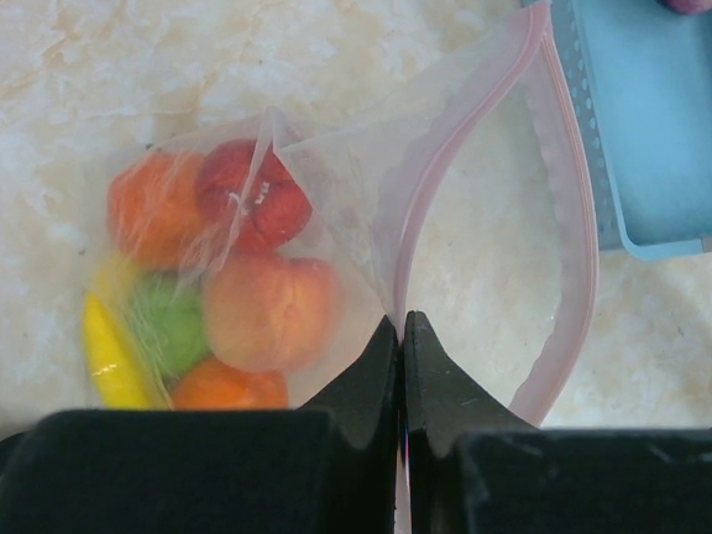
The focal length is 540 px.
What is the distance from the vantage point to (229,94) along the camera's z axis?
1.328 feet

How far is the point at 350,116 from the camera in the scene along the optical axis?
41.6 centimetres

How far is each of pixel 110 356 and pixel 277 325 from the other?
112 millimetres

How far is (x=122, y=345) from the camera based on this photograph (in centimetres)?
34.3

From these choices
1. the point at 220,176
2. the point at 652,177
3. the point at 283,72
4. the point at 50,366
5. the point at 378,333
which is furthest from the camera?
the point at 652,177

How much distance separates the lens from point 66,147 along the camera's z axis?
386mm

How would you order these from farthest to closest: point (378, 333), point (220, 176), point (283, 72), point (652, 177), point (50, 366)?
point (652, 177) → point (283, 72) → point (50, 366) → point (220, 176) → point (378, 333)

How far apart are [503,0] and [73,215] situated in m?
0.380

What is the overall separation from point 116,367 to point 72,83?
0.205 m

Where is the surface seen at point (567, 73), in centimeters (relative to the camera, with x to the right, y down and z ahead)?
(16.2, -14.8, 39.0)

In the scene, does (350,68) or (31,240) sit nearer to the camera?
(31,240)

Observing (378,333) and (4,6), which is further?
(4,6)

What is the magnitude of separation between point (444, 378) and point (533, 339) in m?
0.353

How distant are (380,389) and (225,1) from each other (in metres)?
0.402

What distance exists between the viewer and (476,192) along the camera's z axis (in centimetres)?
42.6

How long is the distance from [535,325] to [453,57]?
227mm

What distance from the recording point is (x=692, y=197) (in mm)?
453

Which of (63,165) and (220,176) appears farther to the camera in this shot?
(63,165)

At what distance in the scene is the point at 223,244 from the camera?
0.331m

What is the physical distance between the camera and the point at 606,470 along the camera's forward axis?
3.1 cm

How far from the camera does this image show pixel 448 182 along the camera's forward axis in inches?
16.63

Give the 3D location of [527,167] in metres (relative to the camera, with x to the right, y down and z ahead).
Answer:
(0.144, -0.083, 0.435)

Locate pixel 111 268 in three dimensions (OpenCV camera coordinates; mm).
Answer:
(-156, 1, 359)
